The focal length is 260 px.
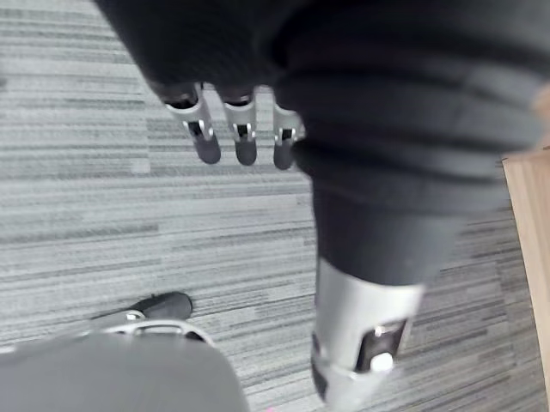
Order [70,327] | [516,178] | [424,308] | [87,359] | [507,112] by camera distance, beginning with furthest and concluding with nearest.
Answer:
1. [516,178]
2. [424,308]
3. [70,327]
4. [87,359]
5. [507,112]

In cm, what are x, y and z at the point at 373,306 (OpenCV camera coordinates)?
(1.9, 1.9, 5.4)

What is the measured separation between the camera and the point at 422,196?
3.8cm

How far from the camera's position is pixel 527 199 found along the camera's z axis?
32.17 inches

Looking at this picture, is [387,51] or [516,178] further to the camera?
[516,178]

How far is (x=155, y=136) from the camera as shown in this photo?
0.579m

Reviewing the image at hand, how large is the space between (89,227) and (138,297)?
0.171 m

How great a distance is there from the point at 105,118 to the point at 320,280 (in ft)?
2.183

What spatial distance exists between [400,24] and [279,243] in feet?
1.984

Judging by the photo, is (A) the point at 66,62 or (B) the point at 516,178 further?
(B) the point at 516,178

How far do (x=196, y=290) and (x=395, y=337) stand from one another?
0.558m

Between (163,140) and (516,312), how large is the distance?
1119 mm

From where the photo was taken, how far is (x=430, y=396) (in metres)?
0.690

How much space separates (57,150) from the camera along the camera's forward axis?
525 millimetres

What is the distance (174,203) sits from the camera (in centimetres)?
57.2

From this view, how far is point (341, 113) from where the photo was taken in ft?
0.142

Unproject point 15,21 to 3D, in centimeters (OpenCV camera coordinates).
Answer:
(-56.4, -40.4, 52.9)

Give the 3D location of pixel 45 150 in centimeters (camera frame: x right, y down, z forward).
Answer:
(-47.3, -12.5, 52.0)

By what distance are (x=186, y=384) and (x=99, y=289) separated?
1.456 feet

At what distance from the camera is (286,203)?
2.109ft

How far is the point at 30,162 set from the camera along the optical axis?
510mm

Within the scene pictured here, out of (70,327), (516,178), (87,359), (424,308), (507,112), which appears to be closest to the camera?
(507,112)

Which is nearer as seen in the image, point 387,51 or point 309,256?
point 387,51
